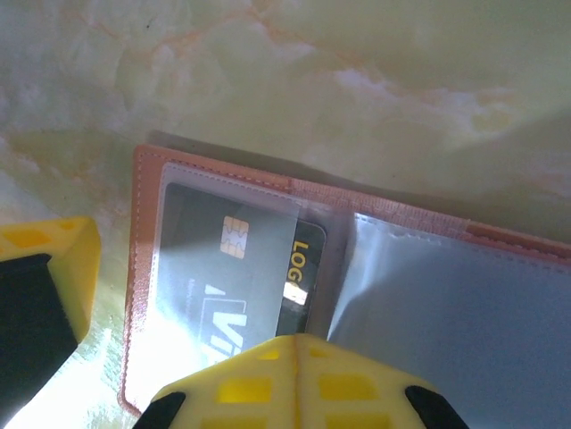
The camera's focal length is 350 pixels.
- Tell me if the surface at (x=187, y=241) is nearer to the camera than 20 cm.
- Yes
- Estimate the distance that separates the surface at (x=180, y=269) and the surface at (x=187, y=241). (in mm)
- 10 mm
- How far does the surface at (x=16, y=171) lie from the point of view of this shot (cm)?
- 16.2 cm
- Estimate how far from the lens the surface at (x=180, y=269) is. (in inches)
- 4.5 in
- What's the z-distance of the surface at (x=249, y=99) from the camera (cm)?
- 10.2 cm
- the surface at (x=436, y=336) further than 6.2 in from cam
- No
